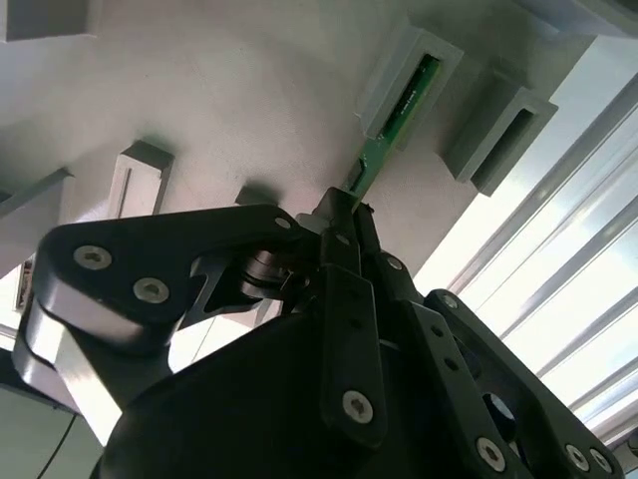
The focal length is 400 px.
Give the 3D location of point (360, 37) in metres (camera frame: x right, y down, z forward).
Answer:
(0.015, -0.068, 0.134)

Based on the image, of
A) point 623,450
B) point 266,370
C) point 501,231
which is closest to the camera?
point 266,370

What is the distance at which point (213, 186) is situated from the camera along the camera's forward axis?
0.17 meters

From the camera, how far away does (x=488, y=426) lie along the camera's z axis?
0.07 metres

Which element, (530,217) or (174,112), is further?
(530,217)

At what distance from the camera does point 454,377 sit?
0.268ft

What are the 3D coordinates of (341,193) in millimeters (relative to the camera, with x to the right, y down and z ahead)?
(10, -17, 158)

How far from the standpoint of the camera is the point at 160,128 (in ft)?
0.50

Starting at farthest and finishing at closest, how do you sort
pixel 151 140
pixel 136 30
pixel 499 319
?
pixel 499 319, pixel 151 140, pixel 136 30

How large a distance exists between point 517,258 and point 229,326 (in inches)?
6.01

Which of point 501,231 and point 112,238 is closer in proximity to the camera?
point 112,238

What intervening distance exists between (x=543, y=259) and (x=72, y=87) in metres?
0.21

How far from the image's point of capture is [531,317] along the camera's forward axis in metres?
0.20

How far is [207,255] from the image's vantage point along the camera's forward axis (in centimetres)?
9.4

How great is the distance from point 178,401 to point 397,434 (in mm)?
39

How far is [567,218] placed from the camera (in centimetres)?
17.3

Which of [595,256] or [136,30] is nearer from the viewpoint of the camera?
[136,30]

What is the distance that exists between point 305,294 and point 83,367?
5.4 centimetres

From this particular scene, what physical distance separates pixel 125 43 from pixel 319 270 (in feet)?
0.36

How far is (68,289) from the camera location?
0.07 meters

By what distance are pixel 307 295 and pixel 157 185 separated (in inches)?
3.52

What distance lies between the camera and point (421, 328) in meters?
0.09

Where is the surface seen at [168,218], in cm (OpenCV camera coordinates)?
(-3.6, -0.4, 9.5)
